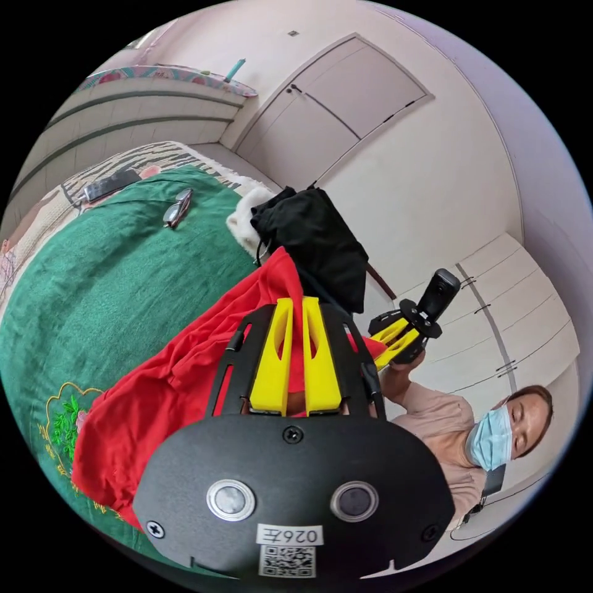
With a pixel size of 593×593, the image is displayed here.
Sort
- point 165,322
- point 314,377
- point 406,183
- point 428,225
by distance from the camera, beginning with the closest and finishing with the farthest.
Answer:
1. point 314,377
2. point 165,322
3. point 406,183
4. point 428,225

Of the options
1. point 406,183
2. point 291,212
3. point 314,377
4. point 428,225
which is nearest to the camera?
point 314,377

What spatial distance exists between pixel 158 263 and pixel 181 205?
7.43 inches

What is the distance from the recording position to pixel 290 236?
1.273ft

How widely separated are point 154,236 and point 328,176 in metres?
2.008

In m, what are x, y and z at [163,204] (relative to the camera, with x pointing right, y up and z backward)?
(-0.356, 0.255, -0.329)

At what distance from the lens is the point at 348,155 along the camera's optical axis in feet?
4.771

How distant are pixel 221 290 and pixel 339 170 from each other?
2015 mm

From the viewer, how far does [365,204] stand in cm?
182.5

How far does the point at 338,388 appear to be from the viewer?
0.068 m

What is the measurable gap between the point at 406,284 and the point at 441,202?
1.382 meters

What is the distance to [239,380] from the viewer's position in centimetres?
6.8

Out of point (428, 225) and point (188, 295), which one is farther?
point (428, 225)

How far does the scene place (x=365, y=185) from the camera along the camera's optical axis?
165.8 cm

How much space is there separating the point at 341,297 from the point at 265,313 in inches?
15.48

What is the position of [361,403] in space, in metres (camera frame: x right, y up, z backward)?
(0.026, -0.041, -0.061)

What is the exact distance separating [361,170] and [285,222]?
1.885 m

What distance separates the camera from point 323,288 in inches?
18.43

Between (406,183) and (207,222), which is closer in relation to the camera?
(207,222)

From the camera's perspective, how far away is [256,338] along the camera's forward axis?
8.8cm

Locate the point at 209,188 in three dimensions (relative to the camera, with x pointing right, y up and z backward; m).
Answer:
(-0.300, 0.380, -0.462)

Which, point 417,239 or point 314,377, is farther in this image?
point 417,239

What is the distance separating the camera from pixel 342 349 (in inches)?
3.32
